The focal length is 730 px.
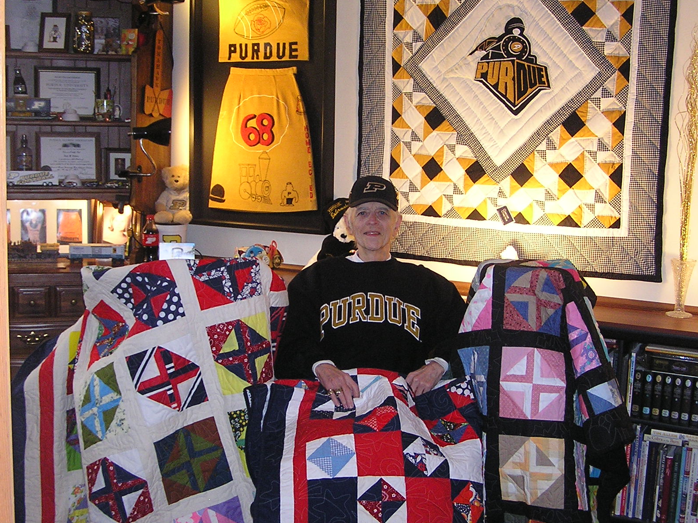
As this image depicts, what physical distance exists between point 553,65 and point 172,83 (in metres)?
1.95

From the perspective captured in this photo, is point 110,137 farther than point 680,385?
Yes

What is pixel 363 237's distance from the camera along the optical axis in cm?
246

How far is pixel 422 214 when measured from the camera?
3.25 metres

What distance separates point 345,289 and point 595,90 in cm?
135

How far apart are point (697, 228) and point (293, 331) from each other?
1.65 m

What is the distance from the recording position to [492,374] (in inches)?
82.2

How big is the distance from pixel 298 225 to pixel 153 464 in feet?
5.52

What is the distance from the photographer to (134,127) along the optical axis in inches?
139

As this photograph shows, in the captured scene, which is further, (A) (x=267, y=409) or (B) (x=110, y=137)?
(B) (x=110, y=137)

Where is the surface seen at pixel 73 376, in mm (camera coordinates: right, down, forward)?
(-806, 337, 2147)

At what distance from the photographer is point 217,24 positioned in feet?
11.9

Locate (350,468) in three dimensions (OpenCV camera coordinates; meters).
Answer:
(0.01, 0.54, 1.90)

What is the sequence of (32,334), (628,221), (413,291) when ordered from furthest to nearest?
1. (32,334)
2. (628,221)
3. (413,291)

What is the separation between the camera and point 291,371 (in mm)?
2308

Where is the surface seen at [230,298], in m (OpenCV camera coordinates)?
(-0.36, 0.11, 2.23)

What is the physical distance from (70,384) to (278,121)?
5.76ft

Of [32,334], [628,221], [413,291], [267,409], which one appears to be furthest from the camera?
[32,334]

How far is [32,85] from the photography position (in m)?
3.66

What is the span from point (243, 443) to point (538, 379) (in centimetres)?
87

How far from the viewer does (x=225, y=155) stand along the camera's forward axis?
3656 millimetres

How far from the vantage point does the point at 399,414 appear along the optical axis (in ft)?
6.60
